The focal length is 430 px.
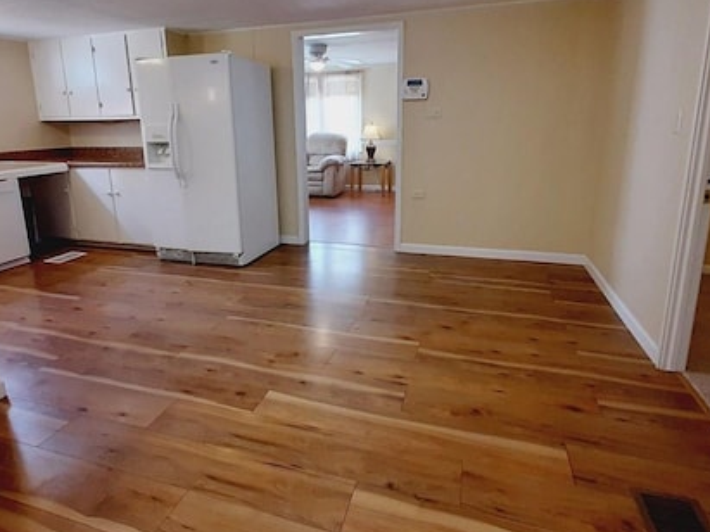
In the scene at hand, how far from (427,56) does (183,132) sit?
2227 millimetres

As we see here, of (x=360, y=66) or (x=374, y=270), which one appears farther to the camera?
(x=360, y=66)

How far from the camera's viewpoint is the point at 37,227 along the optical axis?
469cm

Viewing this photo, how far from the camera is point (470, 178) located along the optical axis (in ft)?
12.7

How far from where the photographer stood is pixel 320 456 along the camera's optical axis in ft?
5.92

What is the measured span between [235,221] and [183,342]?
4.66 ft

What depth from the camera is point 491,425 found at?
6.45 ft

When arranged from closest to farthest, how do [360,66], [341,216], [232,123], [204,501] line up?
1. [204,501]
2. [232,123]
3. [341,216]
4. [360,66]

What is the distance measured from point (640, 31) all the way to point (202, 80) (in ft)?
10.4

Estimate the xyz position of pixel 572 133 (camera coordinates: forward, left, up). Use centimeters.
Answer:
(351, -180, 112)

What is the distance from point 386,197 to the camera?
7.18 meters

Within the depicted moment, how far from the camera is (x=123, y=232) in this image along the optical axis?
4.34 metres

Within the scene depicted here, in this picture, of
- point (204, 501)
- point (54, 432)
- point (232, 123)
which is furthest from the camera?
point (232, 123)

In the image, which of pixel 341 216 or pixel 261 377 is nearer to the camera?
pixel 261 377

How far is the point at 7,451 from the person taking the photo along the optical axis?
1.84m

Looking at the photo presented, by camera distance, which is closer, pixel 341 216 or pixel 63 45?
pixel 63 45

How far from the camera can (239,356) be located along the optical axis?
2485 millimetres

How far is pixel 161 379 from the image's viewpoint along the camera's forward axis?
2.29 meters

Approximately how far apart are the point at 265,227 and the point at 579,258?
288cm

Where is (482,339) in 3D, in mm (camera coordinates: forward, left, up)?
(2640, -744, -402)

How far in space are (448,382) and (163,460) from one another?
1.31 metres

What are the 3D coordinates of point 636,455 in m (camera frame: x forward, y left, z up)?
(1.81, -1.08, -0.71)

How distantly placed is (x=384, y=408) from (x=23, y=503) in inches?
54.4
